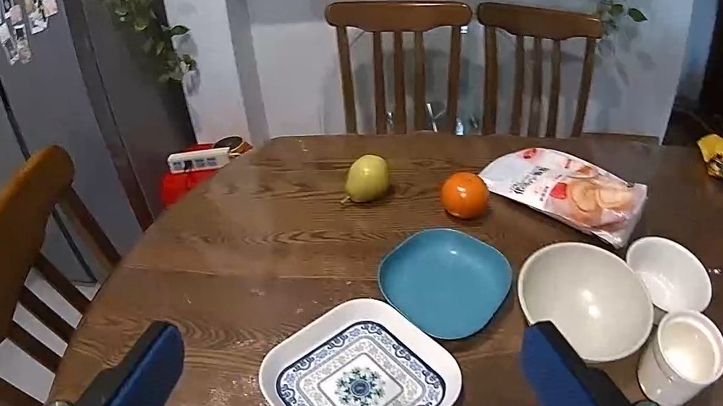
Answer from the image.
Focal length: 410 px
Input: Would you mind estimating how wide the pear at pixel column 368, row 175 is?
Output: ~2.1 in.
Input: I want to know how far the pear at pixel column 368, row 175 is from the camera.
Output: ~20.5 in.
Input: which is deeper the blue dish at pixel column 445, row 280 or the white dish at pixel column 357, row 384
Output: The blue dish.
